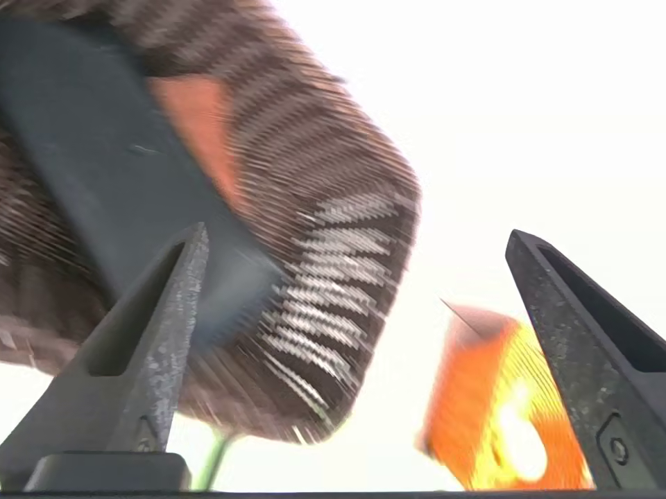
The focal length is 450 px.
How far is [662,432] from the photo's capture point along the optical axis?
0.07 m

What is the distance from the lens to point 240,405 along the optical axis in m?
0.23

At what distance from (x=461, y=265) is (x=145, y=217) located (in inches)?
13.06

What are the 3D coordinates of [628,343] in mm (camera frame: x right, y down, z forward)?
(55, 17, 84)

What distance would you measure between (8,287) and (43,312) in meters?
0.02

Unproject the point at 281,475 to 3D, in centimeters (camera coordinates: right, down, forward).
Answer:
(-3.9, 17.0, 33.2)

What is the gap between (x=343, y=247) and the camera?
343 millimetres

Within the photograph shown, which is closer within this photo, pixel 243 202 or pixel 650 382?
pixel 650 382

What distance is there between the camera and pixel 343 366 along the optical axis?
0.961 ft

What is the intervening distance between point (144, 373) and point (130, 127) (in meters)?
0.17

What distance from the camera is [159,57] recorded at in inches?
9.54

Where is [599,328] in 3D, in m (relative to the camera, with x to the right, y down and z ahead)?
(0.049, 0.015, 0.084)

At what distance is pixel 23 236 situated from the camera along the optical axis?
0.24 meters

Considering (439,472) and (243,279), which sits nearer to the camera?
(243,279)

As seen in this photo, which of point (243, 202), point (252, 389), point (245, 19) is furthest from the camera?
point (243, 202)

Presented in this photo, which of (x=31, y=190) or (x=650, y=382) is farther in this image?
(x=31, y=190)

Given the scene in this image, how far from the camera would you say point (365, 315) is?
1.004ft

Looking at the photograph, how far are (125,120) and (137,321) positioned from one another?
0.501 feet

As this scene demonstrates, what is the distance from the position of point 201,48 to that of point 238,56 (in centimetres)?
2.0

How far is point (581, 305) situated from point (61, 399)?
0.311ft

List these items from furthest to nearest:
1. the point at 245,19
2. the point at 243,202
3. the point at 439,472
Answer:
the point at 439,472
the point at 243,202
the point at 245,19

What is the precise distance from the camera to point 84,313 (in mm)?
209

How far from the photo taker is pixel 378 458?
1.481ft
